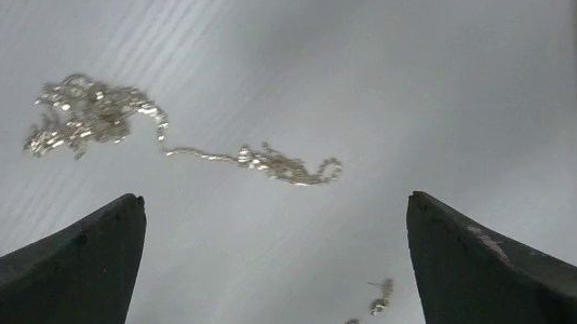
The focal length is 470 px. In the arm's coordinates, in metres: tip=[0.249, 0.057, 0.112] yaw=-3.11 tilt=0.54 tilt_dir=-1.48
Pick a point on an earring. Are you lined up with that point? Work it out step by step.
Earring: at (381, 301)
Where the gripper would land: (281, 115)
Error right in the picture ≈ 0.062 m
Error up in the picture ≈ -0.122 m
Picture right, in the arm's axes = (cos(yaw), sin(yaw)) = (cos(-3.11), sin(-3.11)) = (-1.000, -0.032)
Picture up, in the arm's axes = (-sin(yaw), cos(yaw)) = (0.032, -1.000)
Move = error right * picture right + error up * picture up = 0.062 * (-1.000, -0.032) + (-0.122) * (0.032, -1.000) = (-0.066, 0.120) m
Target = tip + move = (0.249, 0.057) + (-0.066, 0.120) = (0.183, 0.177) m
Distance to move = sqrt((-0.066)^2 + 0.120^2) = 0.137 m
Lined up (within 0.02 m)? 0.137 >= 0.02, so no
